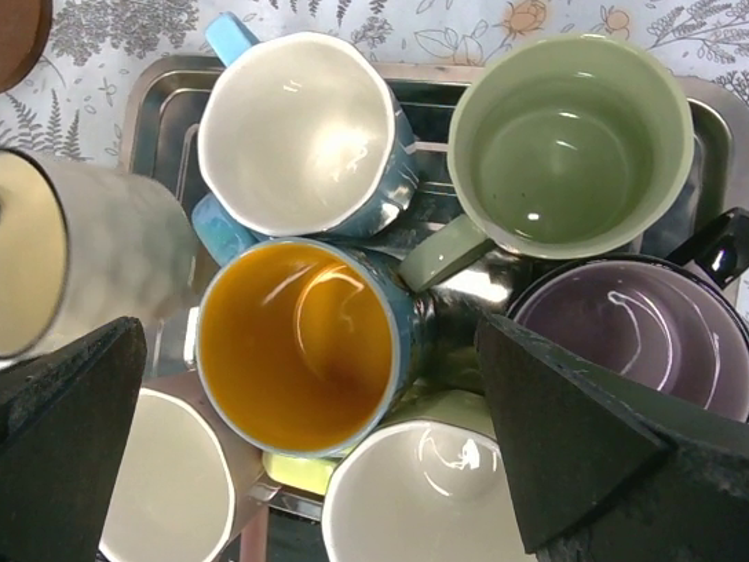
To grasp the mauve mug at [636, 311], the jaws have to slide right.
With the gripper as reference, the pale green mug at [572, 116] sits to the right.
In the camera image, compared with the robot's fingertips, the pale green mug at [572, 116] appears higher.
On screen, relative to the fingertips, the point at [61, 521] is lower.
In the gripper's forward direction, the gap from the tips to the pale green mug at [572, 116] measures 16.6 cm.
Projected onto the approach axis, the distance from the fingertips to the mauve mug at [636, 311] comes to 8.0 cm.
